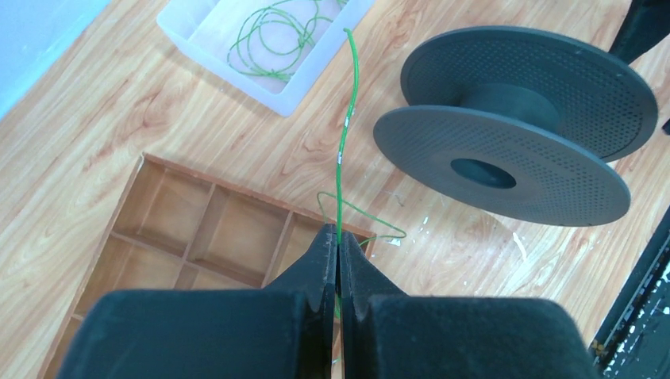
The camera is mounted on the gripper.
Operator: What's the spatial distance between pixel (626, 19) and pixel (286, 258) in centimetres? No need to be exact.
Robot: 34 cm
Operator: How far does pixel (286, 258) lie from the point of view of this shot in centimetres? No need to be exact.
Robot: 38 cm
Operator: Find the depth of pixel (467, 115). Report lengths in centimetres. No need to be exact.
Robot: 21 cm
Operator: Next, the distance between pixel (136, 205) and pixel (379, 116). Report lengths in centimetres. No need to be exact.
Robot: 29 cm
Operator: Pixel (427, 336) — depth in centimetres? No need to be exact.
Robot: 3 cm
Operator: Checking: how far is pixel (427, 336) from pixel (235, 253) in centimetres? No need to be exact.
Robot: 37 cm
